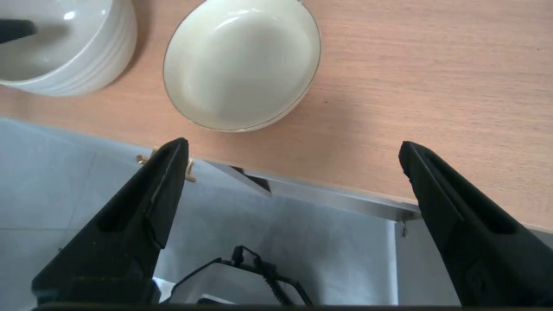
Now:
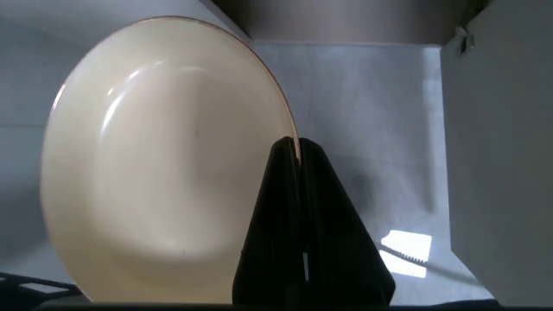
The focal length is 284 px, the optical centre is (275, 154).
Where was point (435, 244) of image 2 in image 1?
out of view
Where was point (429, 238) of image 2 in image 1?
out of view
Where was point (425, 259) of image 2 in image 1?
out of view
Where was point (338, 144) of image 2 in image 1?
[323, 275]
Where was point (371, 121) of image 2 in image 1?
[349, 261]
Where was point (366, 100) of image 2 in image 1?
[347, 244]
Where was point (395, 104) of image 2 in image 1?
[368, 251]
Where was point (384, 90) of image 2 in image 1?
[361, 239]
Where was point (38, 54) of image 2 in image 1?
[120, 179]
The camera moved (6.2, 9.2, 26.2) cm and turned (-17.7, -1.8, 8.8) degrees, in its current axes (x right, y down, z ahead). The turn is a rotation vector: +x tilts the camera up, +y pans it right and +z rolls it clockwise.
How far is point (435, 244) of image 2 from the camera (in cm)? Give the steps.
In image 1: out of view, so can't triangulate
Depth by eye ~ 68.6 cm
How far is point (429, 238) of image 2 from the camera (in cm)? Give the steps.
In image 1: out of view, so can't triangulate
Depth by eye ~ 68.8 cm
